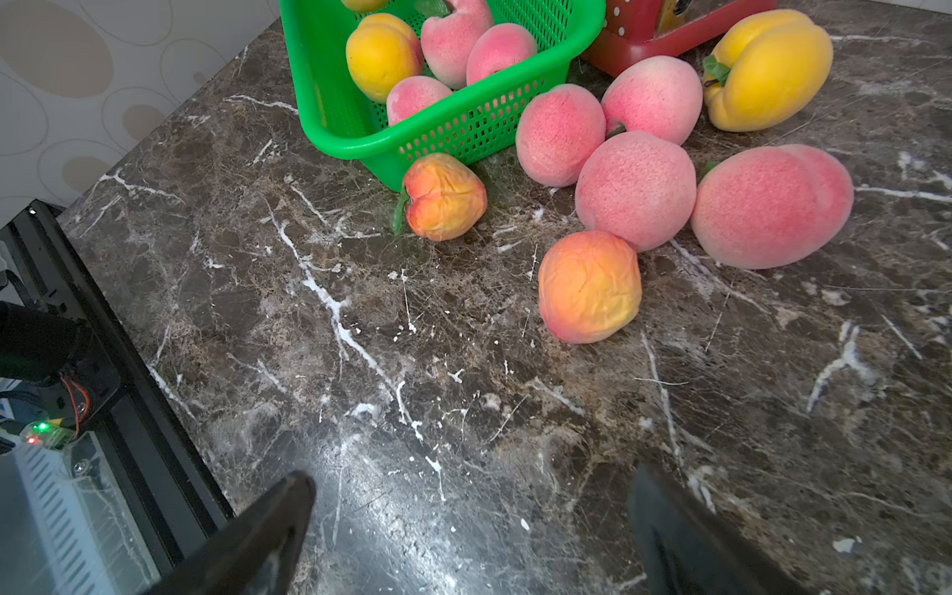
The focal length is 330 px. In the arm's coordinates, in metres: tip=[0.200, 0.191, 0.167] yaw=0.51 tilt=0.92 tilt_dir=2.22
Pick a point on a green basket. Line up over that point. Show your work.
Green basket: pixel (467, 127)
Where the gripper would land: (516, 473)
Offset right in the picture ~ -0.025 m
Offset up in the picture ~ 0.252 m
Picture right, in the arm's axes = (cos(yaw), sin(yaw)) = (cos(0.51), sin(0.51)) = (0.873, 0.488)
Picture up, in the arm's axes = (-sin(yaw), cos(yaw)) = (-0.488, 0.873)
Move = offset right * picture right + offset up * picture up = -0.025 * (0.873, 0.488) + 0.252 * (-0.488, 0.873) = (-0.145, 0.208) m
New position = tip + move = (0.200, 0.191) + (-0.145, 0.208) = (0.055, 0.399) m
Length of the move = sqrt((-0.145)**2 + 0.208**2) = 0.254 m
Lined up already (within 0.02 m)? 0.254 >= 0.02, so no
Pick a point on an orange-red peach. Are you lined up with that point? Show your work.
Orange-red peach: pixel (775, 199)
Where the gripper would land: (516, 473)
Offset right in the picture ~ 0.168 m
Offset up in the picture ~ 0.140 m
Picture right, in the arm's axes = (cos(yaw), sin(yaw)) = (cos(0.51), sin(0.51)) = (0.873, 0.488)
Picture up, in the arm's axes = (-sin(yaw), cos(yaw)) = (-0.488, 0.873)
Move = offset right * picture right + offset up * picture up = 0.168 * (0.873, 0.488) + 0.140 * (-0.488, 0.873) = (0.078, 0.204) m
New position = tip + move = (0.200, 0.191) + (0.078, 0.204) = (0.278, 0.395) m
Length of the move = sqrt(0.078**2 + 0.204**2) = 0.218 m
Lined up (within 0.02 m)? 0.218 >= 0.02, so no
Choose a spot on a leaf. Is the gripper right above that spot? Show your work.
Leaf: pixel (715, 69)
Where the gripper would land: (516, 473)
Offset right in the picture ~ 0.180 m
Offset up in the picture ~ 0.276 m
Picture right, in the arm's axes = (cos(yaw), sin(yaw)) = (cos(0.51), sin(0.51)) = (0.873, 0.488)
Picture up, in the arm's axes = (-sin(yaw), cos(yaw)) = (-0.488, 0.873)
Move = offset right * picture right + offset up * picture up = 0.180 * (0.873, 0.488) + 0.276 * (-0.488, 0.873) = (0.022, 0.329) m
New position = tip + move = (0.200, 0.191) + (0.022, 0.329) = (0.222, 0.520) m
Length of the move = sqrt(0.022**2 + 0.329**2) = 0.330 m
Lined up (within 0.02 m)? 0.330 >= 0.02, so no
